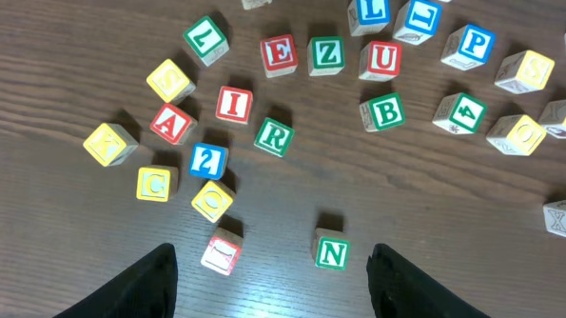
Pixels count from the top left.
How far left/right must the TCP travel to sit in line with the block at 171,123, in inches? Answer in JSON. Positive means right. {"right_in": -3.6}
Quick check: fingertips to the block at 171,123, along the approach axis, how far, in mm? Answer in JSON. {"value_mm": 198}
